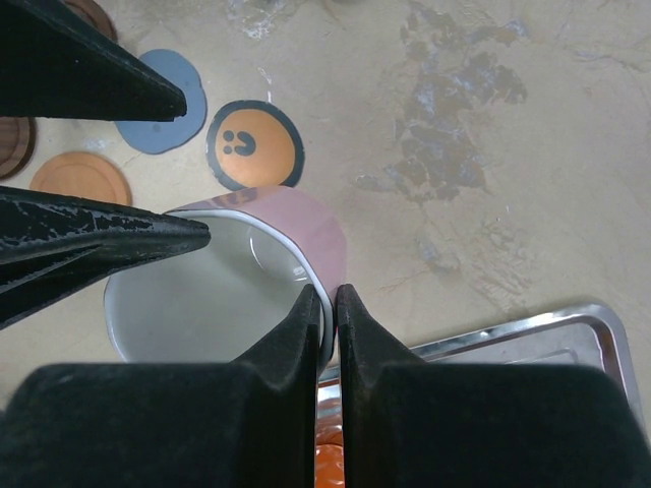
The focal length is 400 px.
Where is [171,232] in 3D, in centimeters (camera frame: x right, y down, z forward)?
(-4.4, -0.5, 11.0)

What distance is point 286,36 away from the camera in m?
0.349

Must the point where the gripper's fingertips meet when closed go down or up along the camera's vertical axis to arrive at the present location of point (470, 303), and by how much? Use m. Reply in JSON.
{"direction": "down", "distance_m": 0.034}

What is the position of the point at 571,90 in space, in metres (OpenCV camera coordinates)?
(0.214, -0.142, 0.353)

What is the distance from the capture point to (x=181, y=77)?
0.349m

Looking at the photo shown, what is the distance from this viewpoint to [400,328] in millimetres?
364

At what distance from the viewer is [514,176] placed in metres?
0.357

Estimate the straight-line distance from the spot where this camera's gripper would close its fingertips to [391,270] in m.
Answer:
0.218

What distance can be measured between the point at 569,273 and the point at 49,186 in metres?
0.473

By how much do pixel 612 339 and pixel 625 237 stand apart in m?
0.093

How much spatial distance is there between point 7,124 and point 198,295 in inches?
12.12

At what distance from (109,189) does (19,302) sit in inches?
10.93

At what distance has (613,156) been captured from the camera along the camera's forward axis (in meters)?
0.357

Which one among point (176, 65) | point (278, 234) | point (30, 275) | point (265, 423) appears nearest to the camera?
point (265, 423)

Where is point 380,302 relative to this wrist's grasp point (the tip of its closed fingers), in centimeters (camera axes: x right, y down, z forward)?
(4.5, 3.2, 21.3)

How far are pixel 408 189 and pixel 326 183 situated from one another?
74mm

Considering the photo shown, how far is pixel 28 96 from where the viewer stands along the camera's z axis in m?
0.112

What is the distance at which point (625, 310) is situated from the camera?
14.35 inches

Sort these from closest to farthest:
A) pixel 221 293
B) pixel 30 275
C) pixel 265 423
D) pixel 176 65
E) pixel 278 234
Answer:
pixel 265 423, pixel 30 275, pixel 278 234, pixel 221 293, pixel 176 65

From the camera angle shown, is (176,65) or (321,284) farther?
(176,65)

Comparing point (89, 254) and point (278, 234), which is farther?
point (278, 234)

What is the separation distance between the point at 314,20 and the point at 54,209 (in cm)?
33.3

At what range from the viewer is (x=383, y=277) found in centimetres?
36.1

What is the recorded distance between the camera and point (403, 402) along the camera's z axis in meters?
0.032

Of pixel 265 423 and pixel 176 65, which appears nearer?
pixel 265 423

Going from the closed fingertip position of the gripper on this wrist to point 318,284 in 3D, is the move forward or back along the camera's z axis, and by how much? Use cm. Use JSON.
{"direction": "back", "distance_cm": 2.3}

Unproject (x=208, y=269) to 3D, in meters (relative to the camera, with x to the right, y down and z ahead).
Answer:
(-0.057, 0.009, 0.182)
